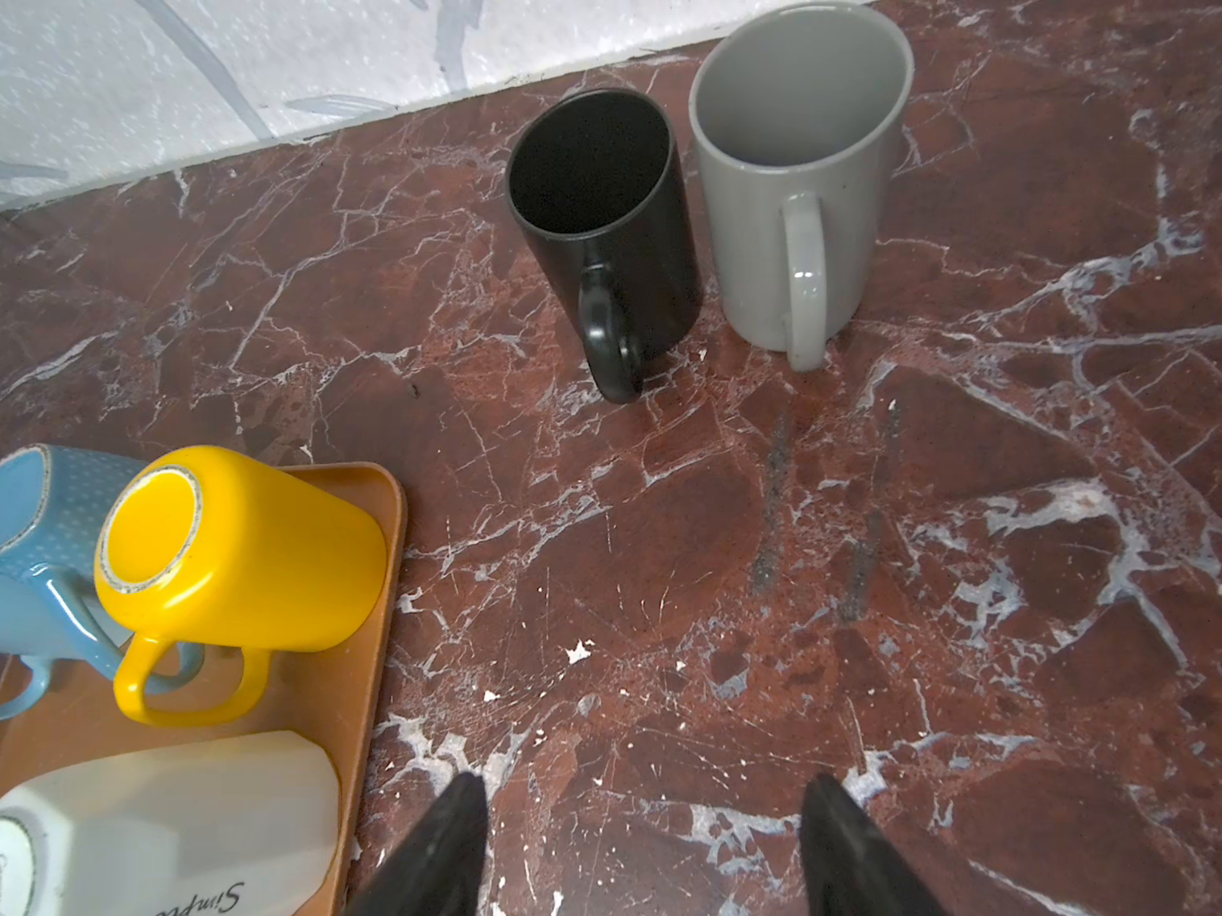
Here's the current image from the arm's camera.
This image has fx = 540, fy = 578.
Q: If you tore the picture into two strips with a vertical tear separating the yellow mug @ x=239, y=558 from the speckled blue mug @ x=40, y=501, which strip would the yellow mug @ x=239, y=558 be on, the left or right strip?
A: right
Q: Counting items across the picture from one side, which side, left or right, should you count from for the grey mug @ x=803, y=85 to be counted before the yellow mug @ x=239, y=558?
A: right
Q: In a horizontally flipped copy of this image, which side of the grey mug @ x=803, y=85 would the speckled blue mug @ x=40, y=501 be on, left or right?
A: right
